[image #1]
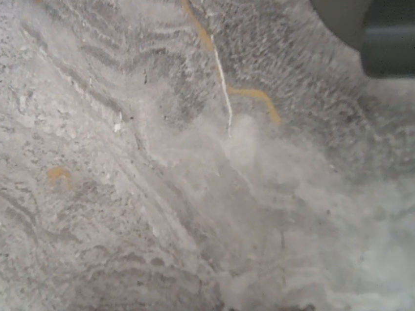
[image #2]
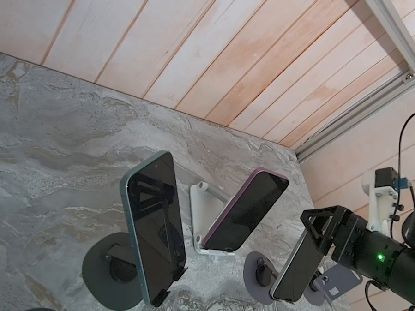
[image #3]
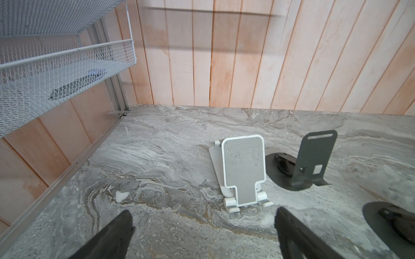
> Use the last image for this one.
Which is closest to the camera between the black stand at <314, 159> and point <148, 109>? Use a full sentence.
Between point <148, 109> and the black stand at <314, 159>, the nearer to the camera turns out to be the black stand at <314, 159>.
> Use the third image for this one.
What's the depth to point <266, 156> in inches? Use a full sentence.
Point <266, 156> sits 11.8 inches from the camera.
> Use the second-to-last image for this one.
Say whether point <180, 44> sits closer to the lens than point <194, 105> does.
yes
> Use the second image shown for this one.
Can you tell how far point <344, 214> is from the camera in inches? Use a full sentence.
Along the camera's viewing axis, point <344, 214> is 15.1 inches out.
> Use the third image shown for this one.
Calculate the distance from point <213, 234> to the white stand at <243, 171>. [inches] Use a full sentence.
distance from point <213, 234> to the white stand at <243, 171> is roughly 3.5 inches
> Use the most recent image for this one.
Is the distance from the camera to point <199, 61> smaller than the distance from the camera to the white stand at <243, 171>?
no
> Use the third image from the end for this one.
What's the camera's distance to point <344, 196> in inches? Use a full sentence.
The distance between the lens and point <344, 196> is 4.2 inches.
